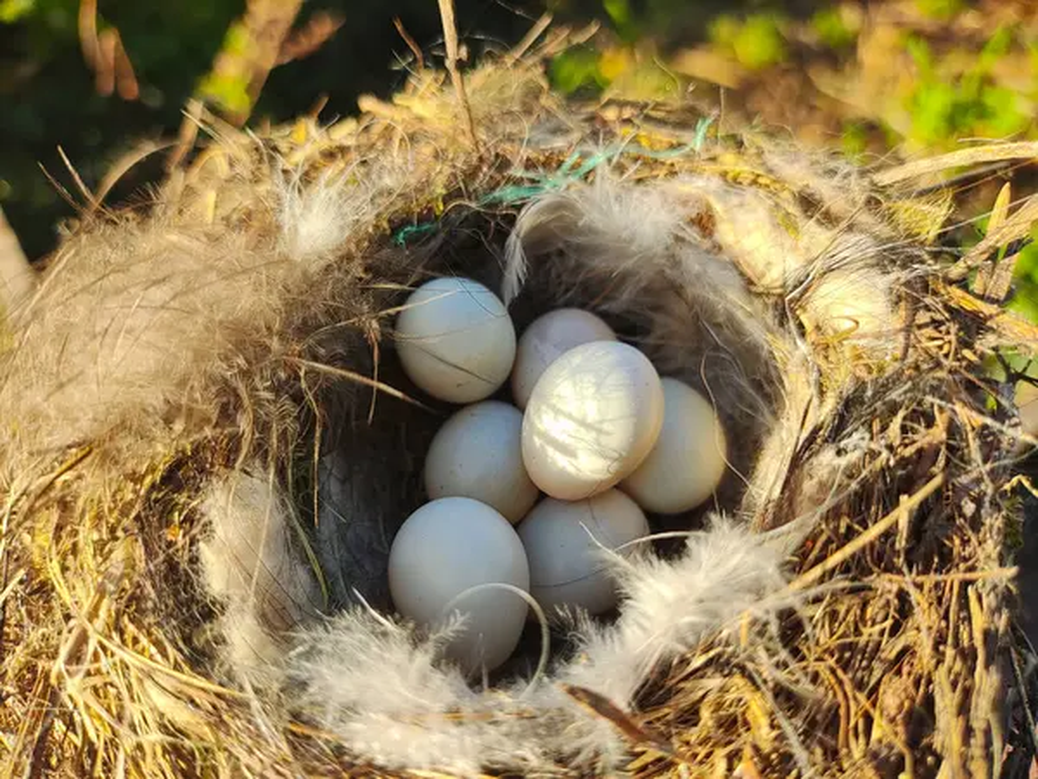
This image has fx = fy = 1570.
I want the one farther from the camera, the twig seen at (869, 535) or the green string.

The green string.

Checking: how far is the fluffy feather seen at (255, 568) from my camera right now?

16 cm.

Pixel (1033, 70) and pixel (428, 314): which is further from the camera?

Pixel (1033, 70).

Tell me if the cluster of eggs is nearer to the camera than 9 cm. Reply YES or NO.

NO.

Is the white glossy egg seen at (457, 568) more distant from the camera than 20 cm? Reply YES or NO.

NO.

Need depth of pixel (748, 452) from the camera.

18 cm.

